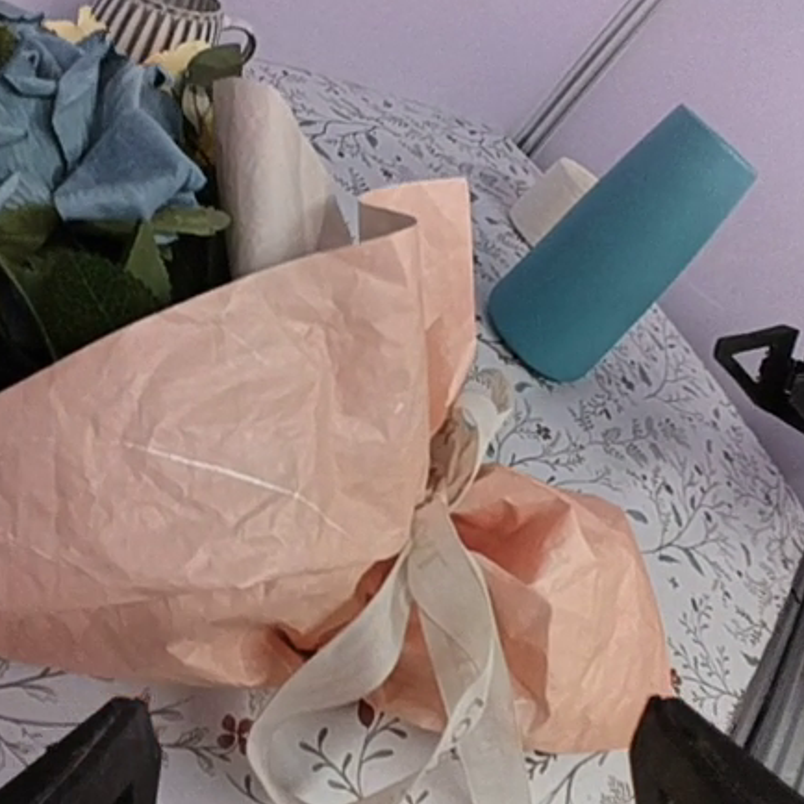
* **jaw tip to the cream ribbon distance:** 101 mm
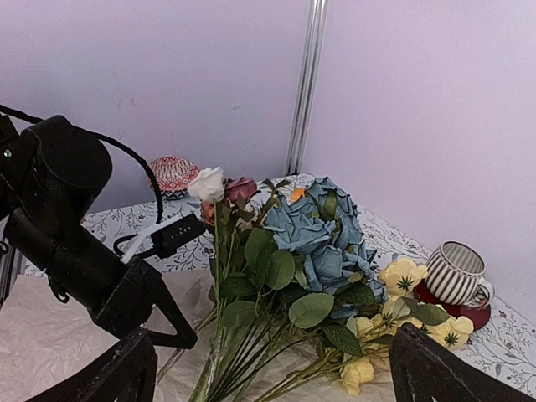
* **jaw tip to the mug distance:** 375 mm
